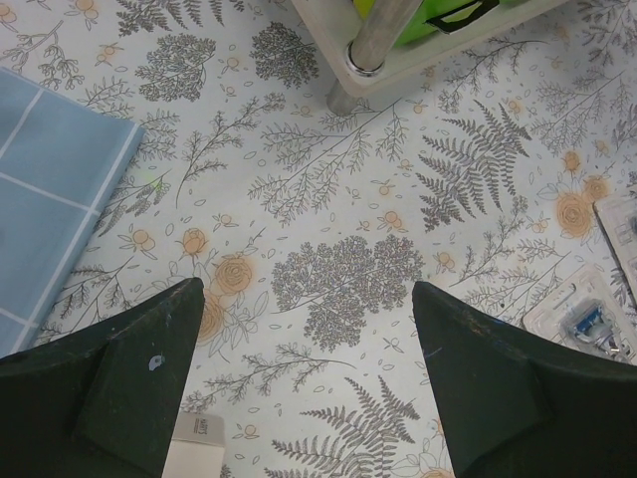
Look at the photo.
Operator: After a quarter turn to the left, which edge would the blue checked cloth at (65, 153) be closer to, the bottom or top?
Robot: Bottom
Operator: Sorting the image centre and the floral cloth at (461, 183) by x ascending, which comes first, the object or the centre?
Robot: The centre
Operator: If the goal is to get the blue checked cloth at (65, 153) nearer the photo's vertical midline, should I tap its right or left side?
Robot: Left
